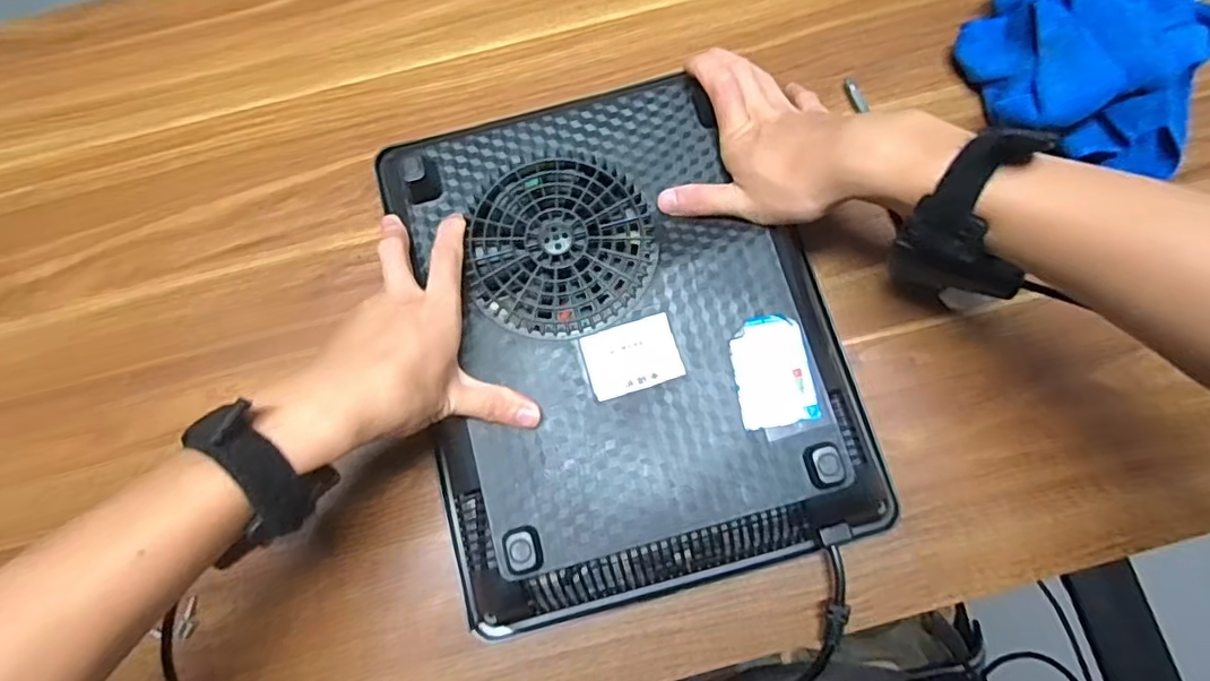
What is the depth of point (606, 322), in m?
0.396
